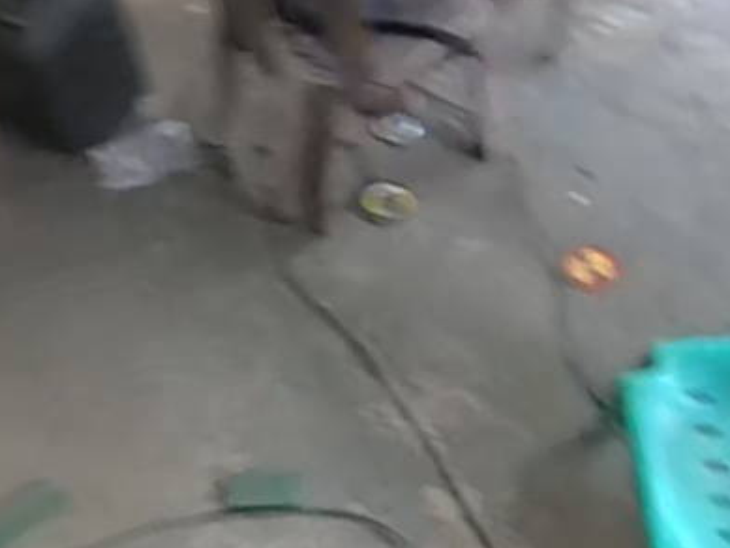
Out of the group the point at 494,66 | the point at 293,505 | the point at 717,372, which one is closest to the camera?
the point at 717,372

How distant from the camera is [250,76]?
1934mm

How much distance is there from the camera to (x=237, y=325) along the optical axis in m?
1.915

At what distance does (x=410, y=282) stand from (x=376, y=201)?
0.180 m

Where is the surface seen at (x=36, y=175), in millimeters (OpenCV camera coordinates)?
(-630, -188, 2086)

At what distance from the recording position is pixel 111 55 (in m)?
2.077

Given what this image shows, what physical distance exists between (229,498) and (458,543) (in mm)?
390

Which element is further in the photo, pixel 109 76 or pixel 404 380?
pixel 109 76

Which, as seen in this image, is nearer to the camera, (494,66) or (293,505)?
(293,505)

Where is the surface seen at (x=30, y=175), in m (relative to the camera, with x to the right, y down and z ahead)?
(-0.642, -0.188, 2.089)

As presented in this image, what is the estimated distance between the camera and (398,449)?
179.7cm

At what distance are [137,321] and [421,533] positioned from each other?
2.077 feet

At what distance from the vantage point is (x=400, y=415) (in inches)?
71.75

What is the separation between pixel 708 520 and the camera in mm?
1428

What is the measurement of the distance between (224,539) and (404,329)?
487mm

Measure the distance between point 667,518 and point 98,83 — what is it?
132.5 cm

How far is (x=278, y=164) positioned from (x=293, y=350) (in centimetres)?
38.4

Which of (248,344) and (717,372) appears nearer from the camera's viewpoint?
(717,372)

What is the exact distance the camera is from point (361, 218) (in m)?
2.008

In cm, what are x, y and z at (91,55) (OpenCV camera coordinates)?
(-51.6, -41.1, 205.4)

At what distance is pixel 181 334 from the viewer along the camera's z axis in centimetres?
191.2

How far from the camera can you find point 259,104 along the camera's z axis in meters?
1.969

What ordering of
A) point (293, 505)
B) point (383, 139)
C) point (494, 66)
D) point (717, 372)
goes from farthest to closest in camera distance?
point (383, 139) > point (494, 66) > point (293, 505) > point (717, 372)
